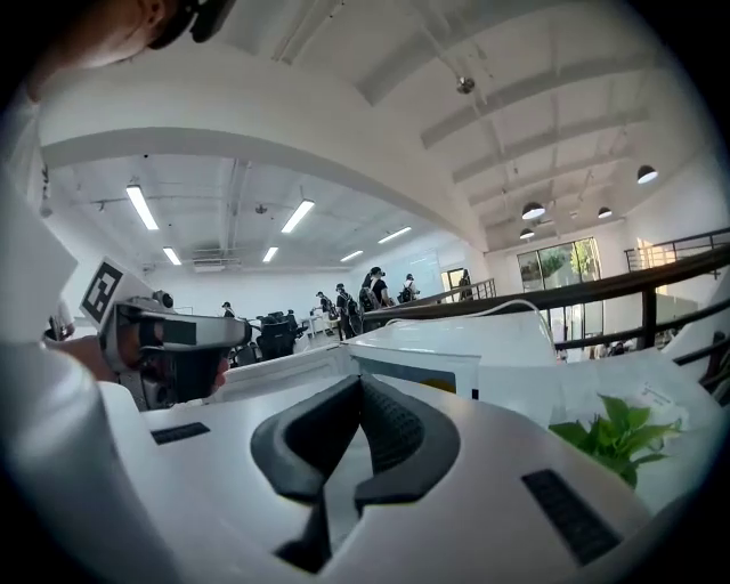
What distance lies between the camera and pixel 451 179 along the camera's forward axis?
3536 mm

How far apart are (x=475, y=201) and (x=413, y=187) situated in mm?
3936

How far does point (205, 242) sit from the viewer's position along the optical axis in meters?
4.03

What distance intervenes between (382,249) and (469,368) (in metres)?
6.07

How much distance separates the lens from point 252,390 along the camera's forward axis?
309 millimetres

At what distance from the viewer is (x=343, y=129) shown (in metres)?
1.30

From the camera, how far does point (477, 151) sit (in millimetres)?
2682

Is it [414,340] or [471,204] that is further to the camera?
[471,204]

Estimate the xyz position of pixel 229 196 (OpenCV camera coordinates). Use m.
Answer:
(-2.588, -1.788, 2.636)

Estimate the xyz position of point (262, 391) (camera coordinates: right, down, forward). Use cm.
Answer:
(-22.3, 23.2, 32.1)

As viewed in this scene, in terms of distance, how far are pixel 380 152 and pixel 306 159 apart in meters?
1.03

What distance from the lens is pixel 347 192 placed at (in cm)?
371.5

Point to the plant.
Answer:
(622,439)

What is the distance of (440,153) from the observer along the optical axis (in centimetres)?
281.6

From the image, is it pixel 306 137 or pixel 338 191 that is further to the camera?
pixel 338 191

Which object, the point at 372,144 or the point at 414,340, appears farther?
the point at 372,144

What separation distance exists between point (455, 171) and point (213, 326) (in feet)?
16.30

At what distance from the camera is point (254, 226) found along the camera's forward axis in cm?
424.2
